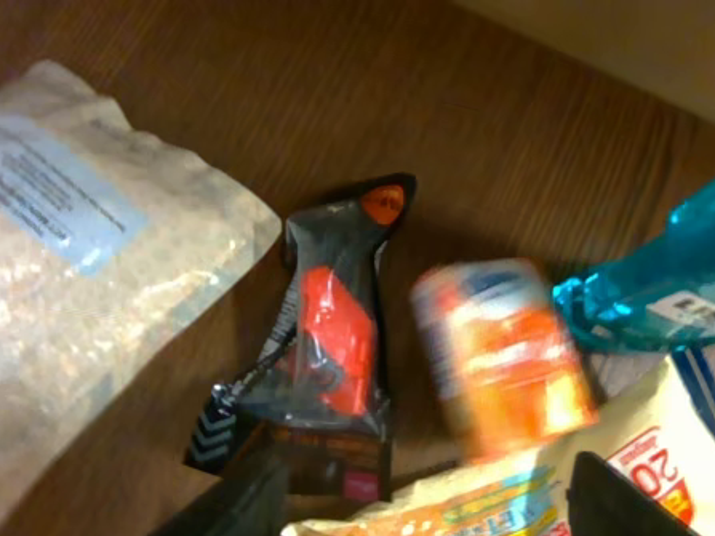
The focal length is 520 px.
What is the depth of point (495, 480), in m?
0.210
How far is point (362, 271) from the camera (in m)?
0.204
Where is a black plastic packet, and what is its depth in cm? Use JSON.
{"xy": [303, 407], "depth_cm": 20.0}
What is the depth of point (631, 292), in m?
0.179
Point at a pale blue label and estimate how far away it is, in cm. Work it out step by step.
Location: (21, 167)
Endpoints: (21, 225), (77, 159)
Apparent size = √((77 - 21)² + (225 - 159)²) = 87 px
Physical size ≈ 3.3 cm
Distance from the camera = focal length · physical size / apparent size = 520 · 3.3 / 87 = 19.7 cm
